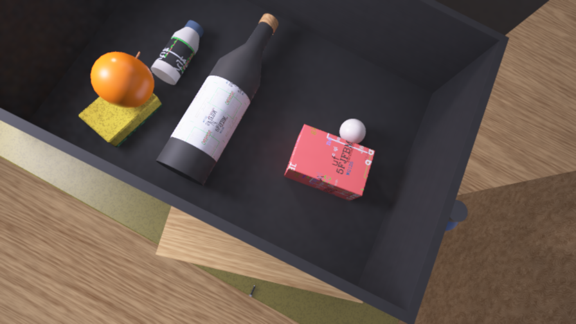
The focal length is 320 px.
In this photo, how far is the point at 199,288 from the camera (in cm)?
113.6

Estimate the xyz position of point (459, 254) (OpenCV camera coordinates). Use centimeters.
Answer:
(50.0, 26.8, 93.6)

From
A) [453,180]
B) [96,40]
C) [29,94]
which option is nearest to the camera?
[453,180]

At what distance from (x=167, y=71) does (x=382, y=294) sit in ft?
1.48

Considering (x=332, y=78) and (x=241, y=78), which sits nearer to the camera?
(x=241, y=78)

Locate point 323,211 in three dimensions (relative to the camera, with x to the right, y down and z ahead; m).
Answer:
(0.058, 0.082, 0.526)

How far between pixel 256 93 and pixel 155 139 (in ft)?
0.60

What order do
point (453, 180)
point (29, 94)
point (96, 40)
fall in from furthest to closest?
point (96, 40) → point (29, 94) → point (453, 180)

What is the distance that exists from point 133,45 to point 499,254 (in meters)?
0.93

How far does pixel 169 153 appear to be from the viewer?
1.466ft

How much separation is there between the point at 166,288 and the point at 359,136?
941 mm

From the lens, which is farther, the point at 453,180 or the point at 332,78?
the point at 332,78

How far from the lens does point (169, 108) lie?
21.10 inches

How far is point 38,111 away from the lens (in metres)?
0.51

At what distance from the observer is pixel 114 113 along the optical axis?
0.49 m

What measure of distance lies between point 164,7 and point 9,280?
1.09m

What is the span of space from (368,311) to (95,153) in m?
0.49

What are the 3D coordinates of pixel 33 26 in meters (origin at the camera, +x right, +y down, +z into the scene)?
(-0.347, -0.184, 0.437)

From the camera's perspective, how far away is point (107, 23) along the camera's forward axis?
55.8cm

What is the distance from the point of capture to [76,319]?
3.512ft

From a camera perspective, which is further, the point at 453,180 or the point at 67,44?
the point at 67,44

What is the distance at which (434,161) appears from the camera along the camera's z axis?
455 mm

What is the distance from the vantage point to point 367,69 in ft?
1.96
